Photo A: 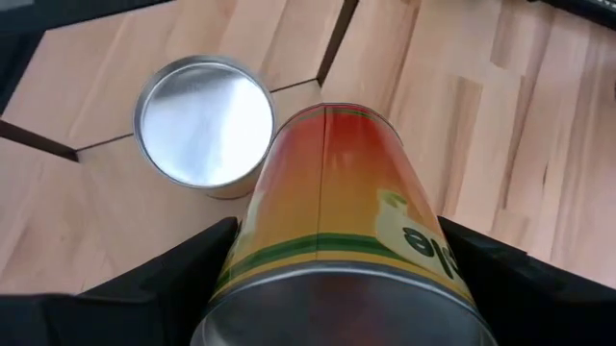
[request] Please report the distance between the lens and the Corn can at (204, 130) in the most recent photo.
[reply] 15.1 cm
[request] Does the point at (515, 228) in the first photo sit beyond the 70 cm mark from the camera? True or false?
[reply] false
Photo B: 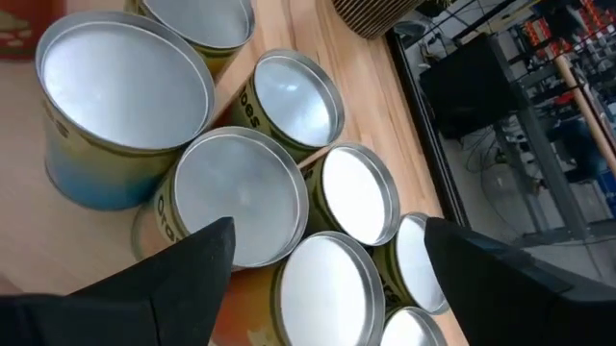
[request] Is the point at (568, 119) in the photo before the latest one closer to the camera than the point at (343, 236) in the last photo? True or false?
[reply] false
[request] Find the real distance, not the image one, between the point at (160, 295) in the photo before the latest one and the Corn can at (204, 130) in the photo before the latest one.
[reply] 10.4 cm
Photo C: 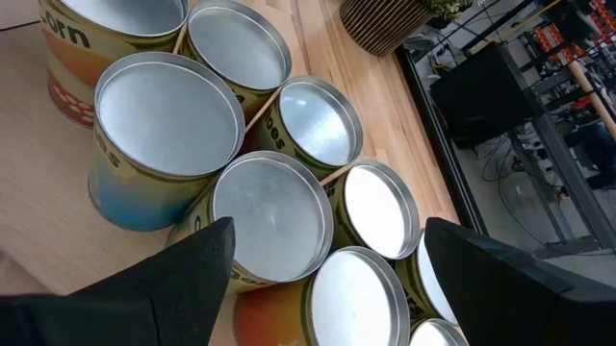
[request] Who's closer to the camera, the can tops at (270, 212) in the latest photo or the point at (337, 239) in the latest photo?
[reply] the can tops at (270, 212) in the latest photo
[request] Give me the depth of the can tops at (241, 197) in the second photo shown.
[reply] 14.9 cm
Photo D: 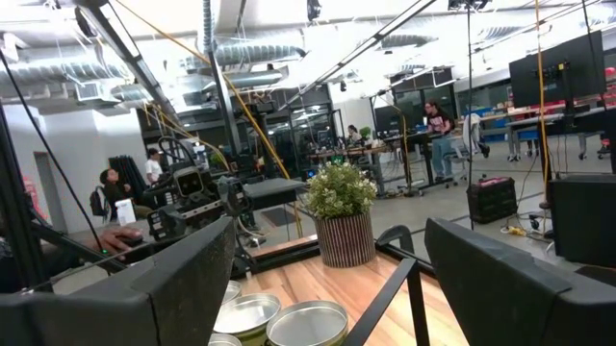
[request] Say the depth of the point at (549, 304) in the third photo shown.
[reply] 6.0 cm
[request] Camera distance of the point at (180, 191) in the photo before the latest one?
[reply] 15.7 cm
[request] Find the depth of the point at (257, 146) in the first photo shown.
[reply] 15.3 cm
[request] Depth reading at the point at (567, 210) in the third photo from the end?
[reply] 226.8 cm
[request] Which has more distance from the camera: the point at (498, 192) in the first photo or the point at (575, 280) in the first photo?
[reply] the point at (498, 192) in the first photo
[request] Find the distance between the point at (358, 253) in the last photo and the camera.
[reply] 69.6 cm
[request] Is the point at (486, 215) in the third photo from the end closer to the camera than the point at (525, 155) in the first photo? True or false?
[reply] false
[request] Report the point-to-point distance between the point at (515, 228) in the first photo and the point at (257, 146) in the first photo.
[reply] 30.4 cm
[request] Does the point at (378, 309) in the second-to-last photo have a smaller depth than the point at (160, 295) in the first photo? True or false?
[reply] false
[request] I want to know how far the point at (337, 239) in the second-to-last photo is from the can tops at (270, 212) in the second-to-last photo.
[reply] 5.4 cm
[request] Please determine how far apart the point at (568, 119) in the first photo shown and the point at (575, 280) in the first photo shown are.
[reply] 39.0 cm
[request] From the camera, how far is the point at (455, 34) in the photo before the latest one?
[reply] 320.1 cm
